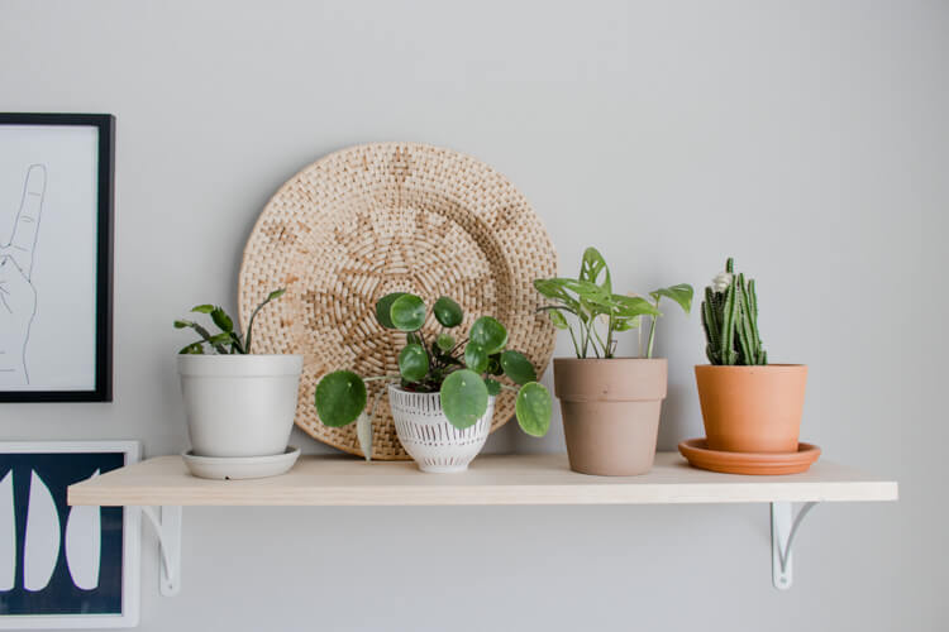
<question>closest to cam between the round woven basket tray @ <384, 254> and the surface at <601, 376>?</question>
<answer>The surface at <601, 376>.</answer>
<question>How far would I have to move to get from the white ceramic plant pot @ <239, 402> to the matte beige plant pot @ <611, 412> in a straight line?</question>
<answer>~41 cm.</answer>
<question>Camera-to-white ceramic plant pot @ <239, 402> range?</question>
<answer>~80 cm.</answer>
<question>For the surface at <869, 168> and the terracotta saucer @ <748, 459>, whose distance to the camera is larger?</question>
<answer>The surface at <869, 168>.</answer>
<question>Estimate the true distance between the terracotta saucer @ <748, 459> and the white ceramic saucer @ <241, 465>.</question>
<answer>~56 cm.</answer>
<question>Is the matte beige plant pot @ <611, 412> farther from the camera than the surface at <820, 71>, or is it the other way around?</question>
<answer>The surface at <820, 71>.</answer>
